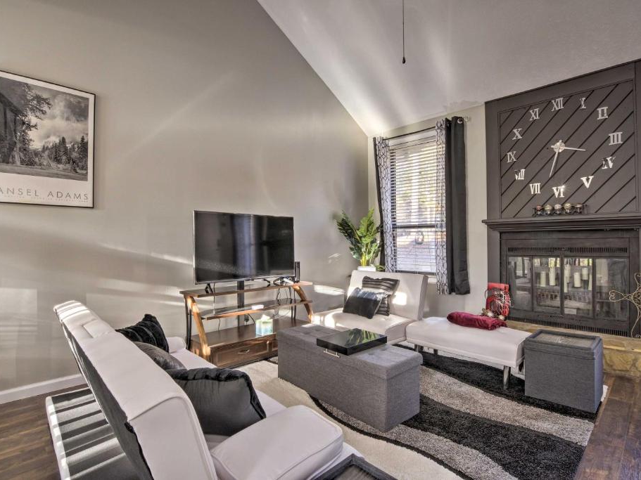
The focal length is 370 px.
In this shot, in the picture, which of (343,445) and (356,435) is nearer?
(343,445)

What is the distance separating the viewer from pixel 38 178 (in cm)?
290

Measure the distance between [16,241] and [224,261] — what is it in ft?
5.08

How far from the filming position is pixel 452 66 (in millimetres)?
4107

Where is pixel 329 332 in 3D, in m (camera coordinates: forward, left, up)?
(2.89, -0.07, -0.72)

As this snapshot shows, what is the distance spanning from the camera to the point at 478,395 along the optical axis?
267cm

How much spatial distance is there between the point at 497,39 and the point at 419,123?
1549 millimetres

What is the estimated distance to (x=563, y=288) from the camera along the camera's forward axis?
3.76 meters

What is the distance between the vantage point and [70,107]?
3045 mm

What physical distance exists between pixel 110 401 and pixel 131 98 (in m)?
3.14

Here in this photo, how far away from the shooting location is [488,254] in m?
4.34

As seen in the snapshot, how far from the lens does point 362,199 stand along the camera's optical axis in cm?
563

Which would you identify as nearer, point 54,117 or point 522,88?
point 54,117

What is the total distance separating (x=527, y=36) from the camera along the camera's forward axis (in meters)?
3.47

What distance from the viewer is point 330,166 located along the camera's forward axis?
16.9 feet

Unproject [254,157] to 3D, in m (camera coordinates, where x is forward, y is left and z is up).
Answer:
(4.29, 0.75, 0.95)

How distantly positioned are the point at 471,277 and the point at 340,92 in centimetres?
304

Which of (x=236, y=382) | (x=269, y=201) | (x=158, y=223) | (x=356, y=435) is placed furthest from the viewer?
(x=269, y=201)

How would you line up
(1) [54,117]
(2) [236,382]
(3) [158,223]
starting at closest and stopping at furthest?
(2) [236,382], (1) [54,117], (3) [158,223]

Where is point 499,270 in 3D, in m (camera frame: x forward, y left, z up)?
(4.23, -2.08, -0.36)

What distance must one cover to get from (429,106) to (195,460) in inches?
189

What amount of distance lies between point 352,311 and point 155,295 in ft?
6.13

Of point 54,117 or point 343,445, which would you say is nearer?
point 343,445
